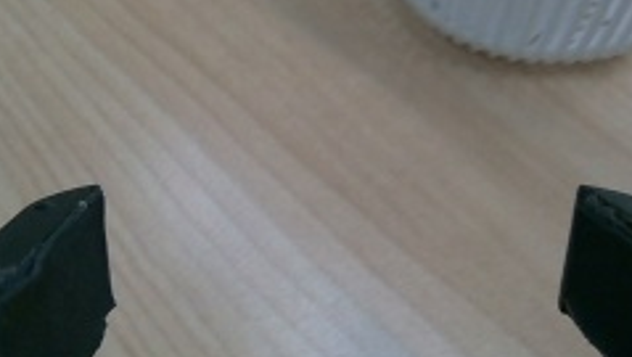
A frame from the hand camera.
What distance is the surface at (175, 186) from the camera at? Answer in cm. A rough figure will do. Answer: 18 centimetres
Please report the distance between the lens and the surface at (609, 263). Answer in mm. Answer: 86 millimetres
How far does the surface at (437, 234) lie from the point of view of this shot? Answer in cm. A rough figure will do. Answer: 17 centimetres
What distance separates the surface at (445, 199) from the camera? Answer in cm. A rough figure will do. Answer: 18 centimetres
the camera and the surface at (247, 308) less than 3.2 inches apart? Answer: No
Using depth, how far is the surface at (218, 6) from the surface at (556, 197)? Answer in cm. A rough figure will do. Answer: 15 centimetres
